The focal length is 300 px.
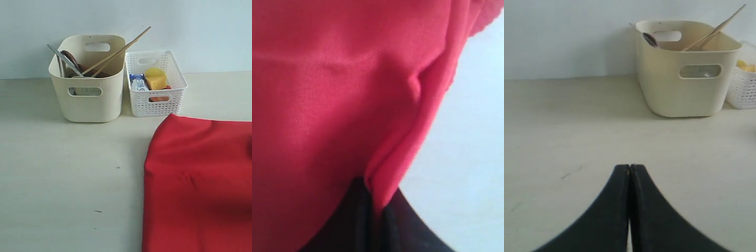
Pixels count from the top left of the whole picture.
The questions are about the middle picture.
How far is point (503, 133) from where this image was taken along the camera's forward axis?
0.474ft

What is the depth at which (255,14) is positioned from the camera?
0.099 m

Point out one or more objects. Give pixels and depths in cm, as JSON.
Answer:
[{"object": "red cloth", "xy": [300, 104], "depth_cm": 11.1}]

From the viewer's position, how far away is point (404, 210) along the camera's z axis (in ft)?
0.301

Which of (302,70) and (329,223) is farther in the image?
(302,70)

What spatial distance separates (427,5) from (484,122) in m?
0.062

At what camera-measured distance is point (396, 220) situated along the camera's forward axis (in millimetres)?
86

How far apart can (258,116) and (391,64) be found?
5.4cm

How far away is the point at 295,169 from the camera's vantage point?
124mm

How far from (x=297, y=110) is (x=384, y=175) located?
4.1 centimetres

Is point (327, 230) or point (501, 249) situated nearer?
point (327, 230)

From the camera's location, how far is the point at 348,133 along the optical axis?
0.120m

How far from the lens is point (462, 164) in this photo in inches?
5.82

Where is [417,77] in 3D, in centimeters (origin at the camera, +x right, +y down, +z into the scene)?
(1.5, -1.8, 11.3)

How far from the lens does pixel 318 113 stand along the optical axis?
114 mm

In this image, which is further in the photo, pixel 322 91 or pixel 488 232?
pixel 488 232

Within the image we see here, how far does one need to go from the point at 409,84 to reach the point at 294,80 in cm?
4.2

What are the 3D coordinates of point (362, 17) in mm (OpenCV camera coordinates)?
(-6, -38, 104)
